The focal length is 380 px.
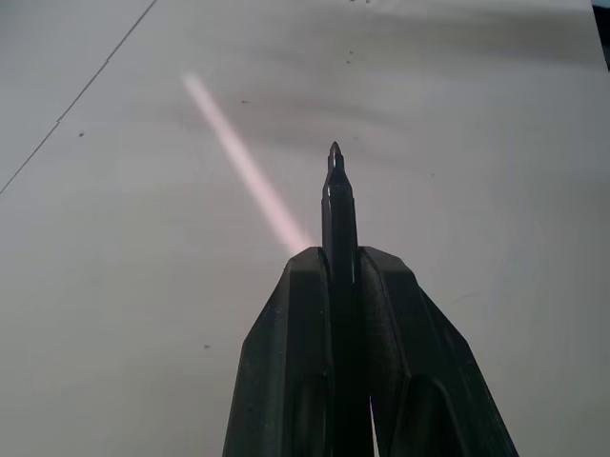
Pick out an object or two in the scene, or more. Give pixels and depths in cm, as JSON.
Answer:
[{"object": "marker", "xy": [337, 204], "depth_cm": 9.7}]

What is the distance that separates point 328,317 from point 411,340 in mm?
14

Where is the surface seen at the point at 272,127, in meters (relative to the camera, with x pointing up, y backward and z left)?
(0.071, -0.257, 0.022)

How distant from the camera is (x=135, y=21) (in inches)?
12.78

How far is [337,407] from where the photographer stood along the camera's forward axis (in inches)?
2.80

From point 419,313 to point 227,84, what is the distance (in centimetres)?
25.9

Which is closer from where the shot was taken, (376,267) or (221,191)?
(376,267)

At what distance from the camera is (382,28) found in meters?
0.321

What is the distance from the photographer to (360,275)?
0.282 feet

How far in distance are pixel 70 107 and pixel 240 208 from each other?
0.161m

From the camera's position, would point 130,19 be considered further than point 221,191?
Yes

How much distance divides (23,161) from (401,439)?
28.0cm

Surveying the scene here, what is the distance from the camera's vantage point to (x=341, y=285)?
8.5 centimetres

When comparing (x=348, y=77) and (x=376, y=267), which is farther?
(x=348, y=77)

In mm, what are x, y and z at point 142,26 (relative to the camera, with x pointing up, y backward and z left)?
(176, -320, 140)

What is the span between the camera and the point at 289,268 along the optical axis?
8.0 centimetres

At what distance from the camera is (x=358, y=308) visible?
82 mm

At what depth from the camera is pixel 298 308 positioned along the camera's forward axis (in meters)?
0.068
